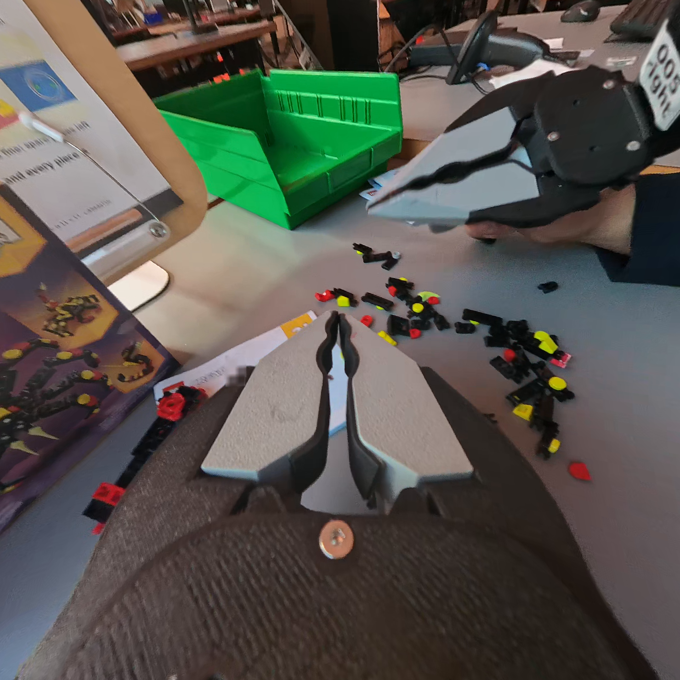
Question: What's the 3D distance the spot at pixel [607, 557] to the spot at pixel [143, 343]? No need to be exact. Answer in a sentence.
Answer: The straight-line distance between the spot at pixel [607, 557] and the spot at pixel [143, 343] is 28 cm.

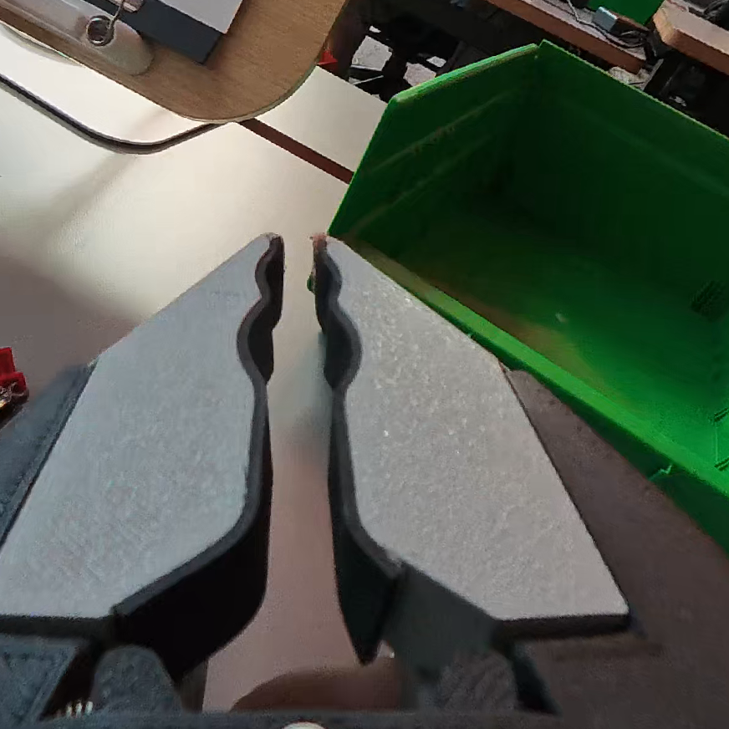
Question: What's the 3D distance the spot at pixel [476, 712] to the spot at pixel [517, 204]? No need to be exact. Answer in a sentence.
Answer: The straight-line distance between the spot at pixel [476, 712] and the spot at pixel [517, 204] is 47 cm.

